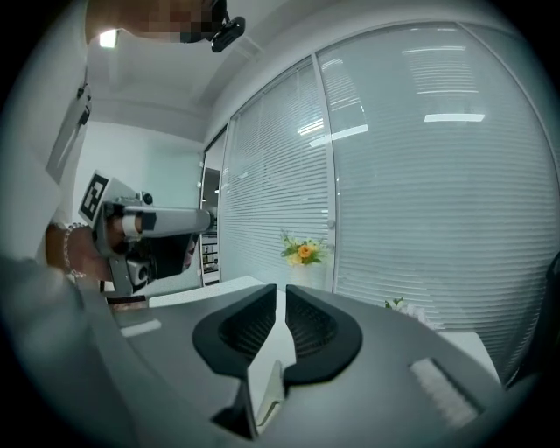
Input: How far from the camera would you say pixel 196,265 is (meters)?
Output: Looks like 1.723 m.
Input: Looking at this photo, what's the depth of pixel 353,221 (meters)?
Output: 0.473 m from the camera.
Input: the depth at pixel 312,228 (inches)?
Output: Pixel 312,228 sits about 23.1 in away.
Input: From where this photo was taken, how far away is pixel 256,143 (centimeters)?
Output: Around 92.0 cm.
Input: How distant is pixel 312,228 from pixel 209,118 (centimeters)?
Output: approx 277.2 cm
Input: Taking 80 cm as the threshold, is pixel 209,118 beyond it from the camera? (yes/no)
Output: Yes
